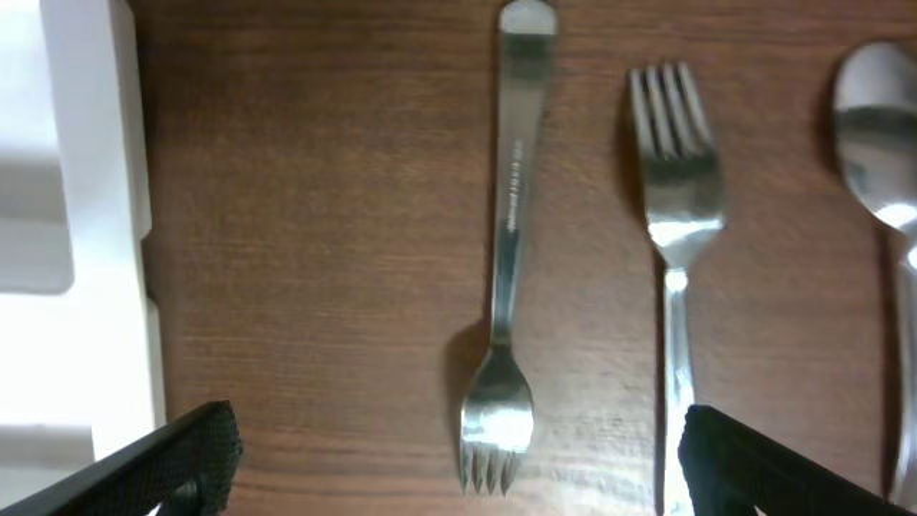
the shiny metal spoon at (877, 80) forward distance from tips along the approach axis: 10.0cm
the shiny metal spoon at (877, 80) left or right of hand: right
